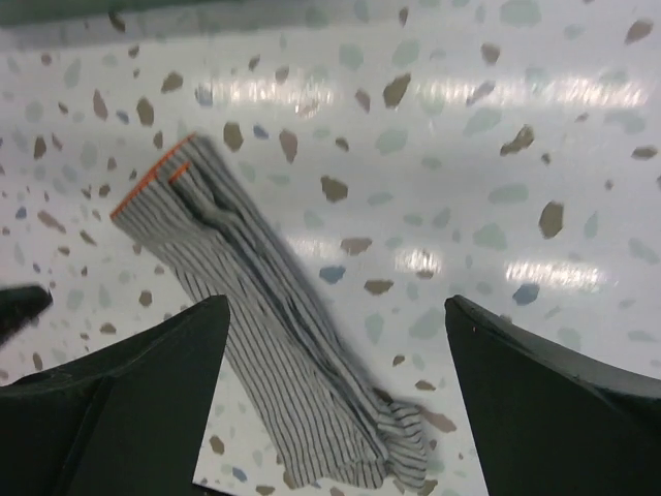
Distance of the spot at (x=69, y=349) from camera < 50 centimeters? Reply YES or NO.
YES
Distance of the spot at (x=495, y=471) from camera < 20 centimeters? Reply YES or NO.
YES
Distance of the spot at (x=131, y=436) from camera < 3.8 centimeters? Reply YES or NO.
NO
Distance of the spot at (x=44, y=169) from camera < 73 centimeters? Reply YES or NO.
YES
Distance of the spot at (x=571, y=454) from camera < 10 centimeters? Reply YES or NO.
YES
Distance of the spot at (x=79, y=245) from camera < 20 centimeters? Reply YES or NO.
NO
